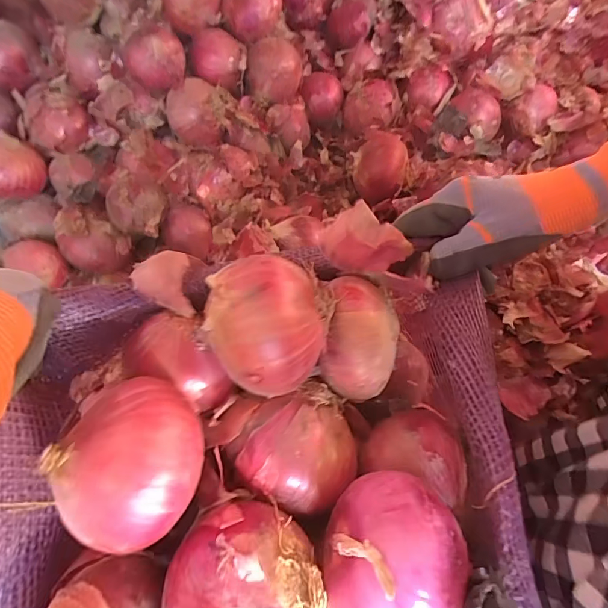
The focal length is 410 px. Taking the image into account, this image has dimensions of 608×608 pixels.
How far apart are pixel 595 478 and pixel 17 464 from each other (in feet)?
0.930

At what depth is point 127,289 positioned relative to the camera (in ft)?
0.829

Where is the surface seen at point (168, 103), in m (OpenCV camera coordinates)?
(-0.169, -0.251, 0.511)

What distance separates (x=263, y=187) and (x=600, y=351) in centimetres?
48.3

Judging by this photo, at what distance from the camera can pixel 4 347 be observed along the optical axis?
15.7cm

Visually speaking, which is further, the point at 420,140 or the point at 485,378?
the point at 420,140

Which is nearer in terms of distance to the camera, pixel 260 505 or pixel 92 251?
pixel 260 505

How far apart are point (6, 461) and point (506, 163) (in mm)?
665

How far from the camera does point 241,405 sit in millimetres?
237

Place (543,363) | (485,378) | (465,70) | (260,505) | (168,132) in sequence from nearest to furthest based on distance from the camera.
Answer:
(260,505), (485,378), (543,363), (168,132), (465,70)

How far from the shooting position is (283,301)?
20.4cm

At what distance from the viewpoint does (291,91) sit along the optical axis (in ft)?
1.874

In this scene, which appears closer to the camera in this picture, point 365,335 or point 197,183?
point 365,335

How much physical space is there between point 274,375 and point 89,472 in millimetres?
91

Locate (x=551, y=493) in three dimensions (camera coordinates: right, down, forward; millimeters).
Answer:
(147, 113, 243)

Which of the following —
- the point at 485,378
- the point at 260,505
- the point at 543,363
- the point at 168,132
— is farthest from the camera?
the point at 168,132

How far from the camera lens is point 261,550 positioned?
184 millimetres

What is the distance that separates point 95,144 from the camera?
1.686ft

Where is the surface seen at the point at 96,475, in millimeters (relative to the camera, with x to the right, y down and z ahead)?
(-88, 73, 172)

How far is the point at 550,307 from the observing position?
500 millimetres

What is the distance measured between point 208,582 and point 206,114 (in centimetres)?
49.6

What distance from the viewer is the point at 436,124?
57.7 centimetres

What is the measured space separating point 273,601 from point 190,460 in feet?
0.223
